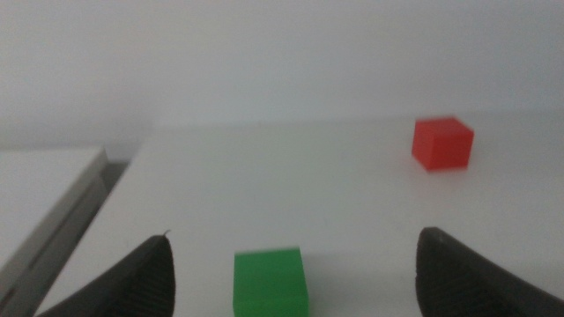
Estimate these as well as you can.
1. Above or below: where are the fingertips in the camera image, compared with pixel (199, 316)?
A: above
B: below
A
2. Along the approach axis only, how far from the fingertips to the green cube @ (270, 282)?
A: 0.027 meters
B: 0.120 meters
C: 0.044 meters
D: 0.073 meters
B
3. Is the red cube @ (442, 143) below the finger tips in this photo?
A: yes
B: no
B
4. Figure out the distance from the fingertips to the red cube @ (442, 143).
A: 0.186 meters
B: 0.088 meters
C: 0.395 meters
C
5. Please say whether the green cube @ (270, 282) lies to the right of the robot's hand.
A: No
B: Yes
A
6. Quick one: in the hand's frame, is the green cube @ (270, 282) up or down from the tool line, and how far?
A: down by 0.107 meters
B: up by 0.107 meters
A
